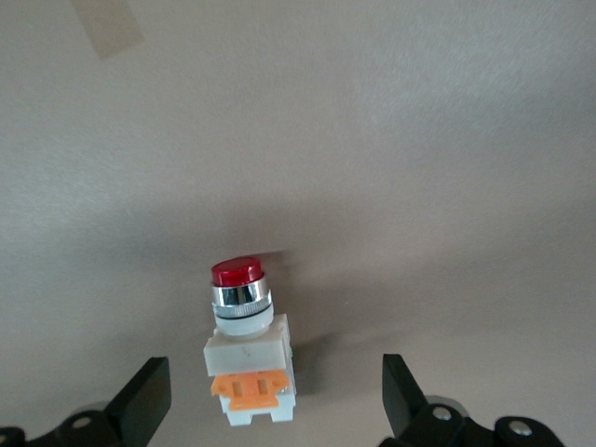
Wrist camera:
From where the picture was taken, the red button at (246, 355) is about 16.4 cm away.
The spot at pixel (221, 325) is at a depth of 16.7 cm.
The depth gap between the spot at pixel (440, 433) and the farther spot at pixel (229, 399) is 7.9 cm.
Relative to the camera, the spot at pixel (33, 194) sits at a depth of 17.9 cm.
The camera is separated from the spot at pixel (222, 33) by 16.2 cm.
Depth comparison of the spot at pixel (403, 21) and the spot at pixel (491, 303): the farther is the spot at pixel (491, 303).
The real-world distance between the red button at (246, 355) and the spot at pixel (229, 399) is approximately 2.9 cm.
